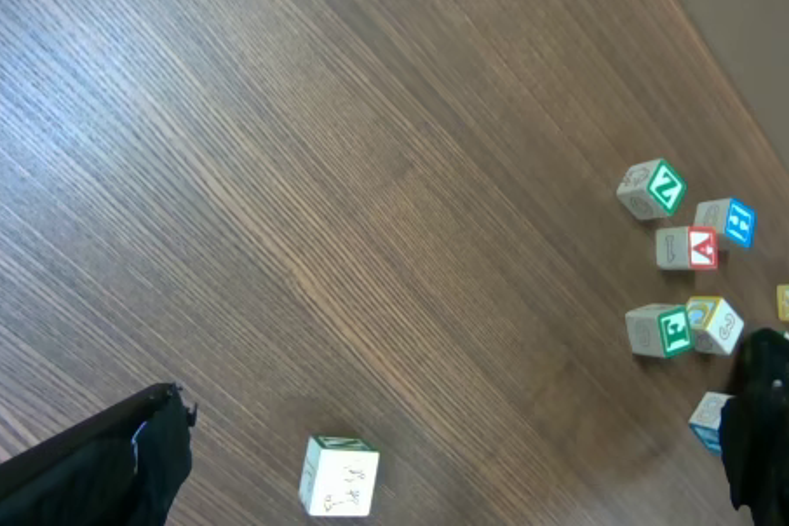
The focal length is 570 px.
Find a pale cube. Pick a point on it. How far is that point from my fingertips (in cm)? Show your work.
Where the fingertips would meet: at (460, 414), depth ≈ 9.5 cm
Pale cube: at (714, 319), depth ≈ 39.2 cm
Forward = object depth − fingertip depth = 39.2 − 9.5 = 29.7 cm
Right of the fingertips ≈ 17.4 cm
Down from the fingertips ≈ 4.0 cm
Straight-line distance = √(forward² + right² + down²) = √(29.7² + 17.4² + 4.0²) = 34.7 cm
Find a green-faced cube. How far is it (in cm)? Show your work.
Position in the image: (660, 337)
Edge pixels: (629, 338), (686, 324)
Apparent span = √((686 − 629)² + (338 − 324)²) = 59 px
True span ≈ 3.9 cm
Distance from the camera = focal length × true span ÷ apparent span = 570 × 3.9 ÷ 59 = 37.7 cm
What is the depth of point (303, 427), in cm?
29.1
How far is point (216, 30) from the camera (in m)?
0.296
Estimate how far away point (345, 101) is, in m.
0.323
